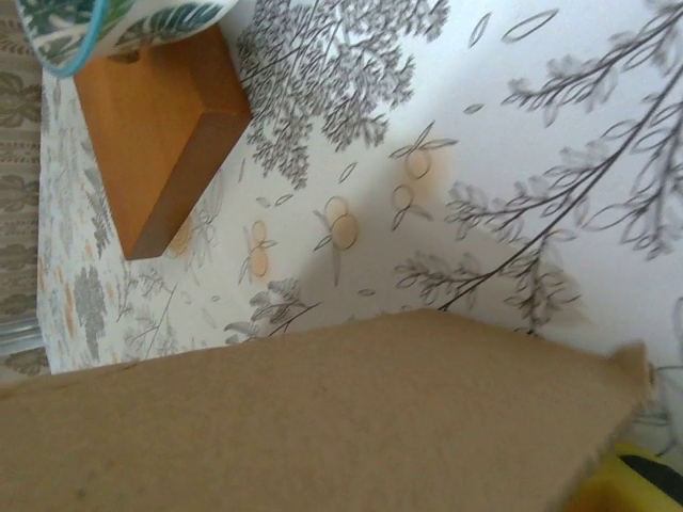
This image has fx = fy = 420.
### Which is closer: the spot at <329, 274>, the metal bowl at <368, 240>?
I don't see a metal bowl.

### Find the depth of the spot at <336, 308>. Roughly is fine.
It's roughly 12cm from the lens.

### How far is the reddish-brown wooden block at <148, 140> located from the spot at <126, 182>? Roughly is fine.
Estimated: 4cm.

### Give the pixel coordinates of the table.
<511, 159>

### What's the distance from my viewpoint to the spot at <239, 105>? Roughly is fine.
Estimated at 14cm.

